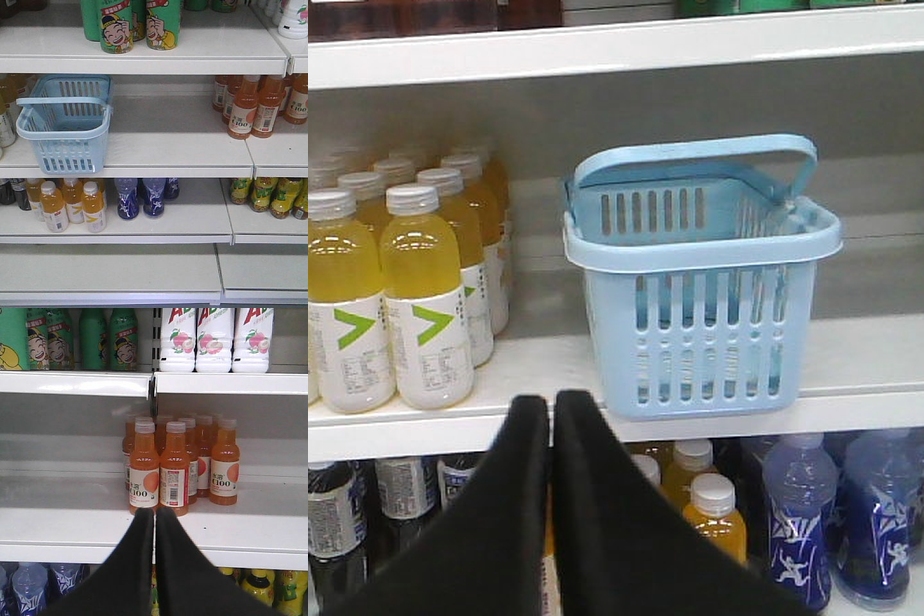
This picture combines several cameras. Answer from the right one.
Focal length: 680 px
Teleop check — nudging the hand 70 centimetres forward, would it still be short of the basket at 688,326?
no
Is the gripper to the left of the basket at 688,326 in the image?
yes
